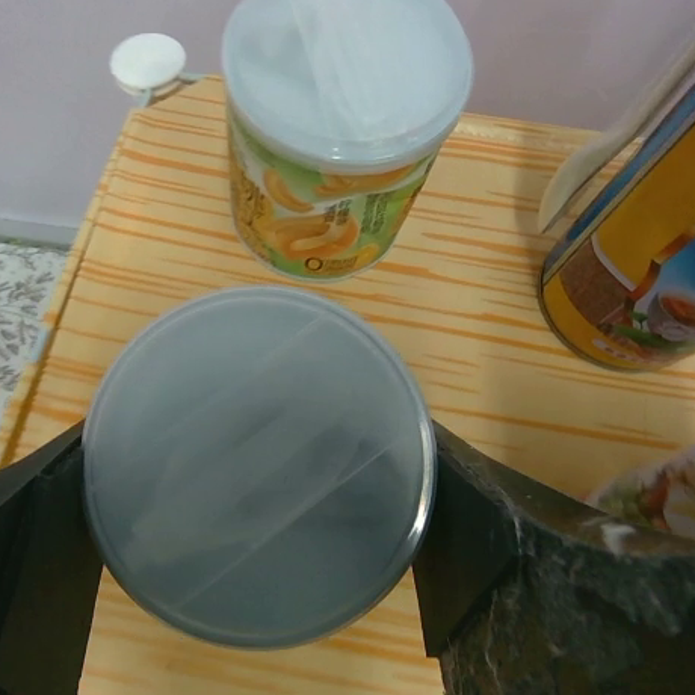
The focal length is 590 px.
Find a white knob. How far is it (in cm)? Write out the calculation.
Location: (145, 59)
Edge pixels: (111, 64), (185, 64)
Size in the image = 185 - 111 = 74 px
Real size ≈ 3.5 cm
Distance from the camera = focal length * real size / size in the image = 590 * 3.5 / 74 = 27.9 cm
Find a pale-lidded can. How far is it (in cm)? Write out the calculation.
Location: (348, 67)
Edge pixels: (228, 126), (452, 126)
Size in the image = 452 - 228 = 224 px
Real size ≈ 6.6 cm
Distance from the camera = focal length * real size / size in the image = 590 * 6.6 / 224 = 17.4 cm
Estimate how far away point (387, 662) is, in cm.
18.7
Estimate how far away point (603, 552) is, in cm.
5.3
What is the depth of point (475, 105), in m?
0.423
